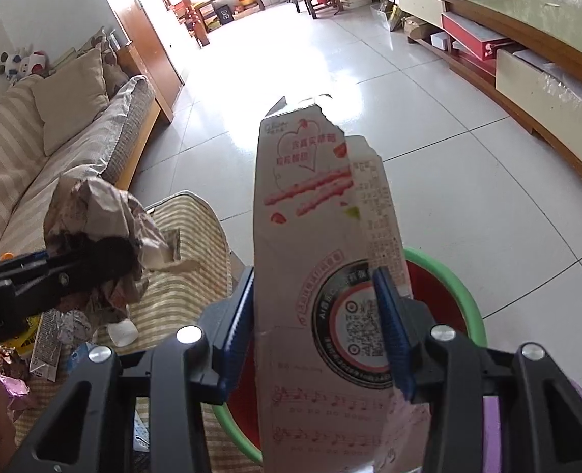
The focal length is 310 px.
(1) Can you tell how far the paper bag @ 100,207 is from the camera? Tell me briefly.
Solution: The estimated depth of the paper bag @ 100,207 from the camera is 113 mm.
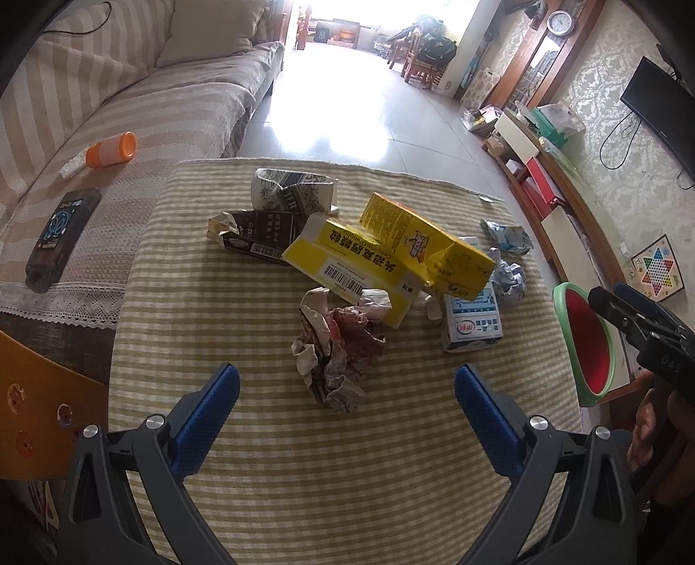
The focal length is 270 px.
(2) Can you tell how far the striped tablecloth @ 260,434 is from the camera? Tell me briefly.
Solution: The estimated depth of the striped tablecloth @ 260,434 from the camera is 170 mm.
